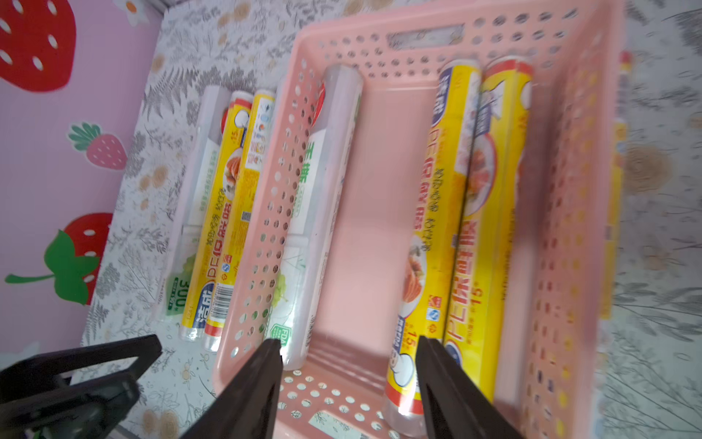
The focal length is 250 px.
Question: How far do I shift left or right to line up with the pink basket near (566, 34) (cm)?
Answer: 17.0 centimeters right

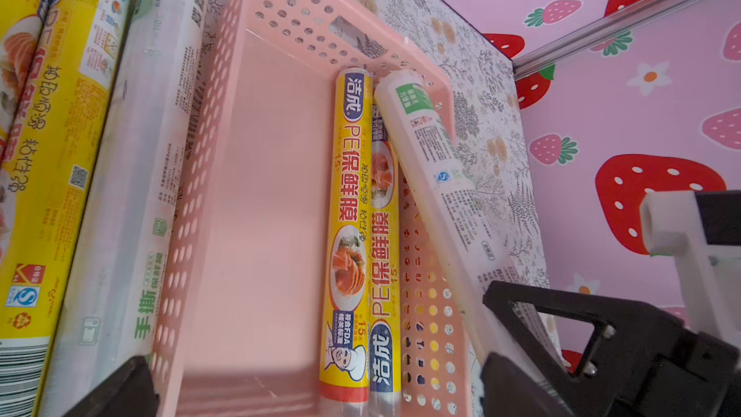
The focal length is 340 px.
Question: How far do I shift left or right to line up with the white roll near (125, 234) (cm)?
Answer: 11.0 centimeters left

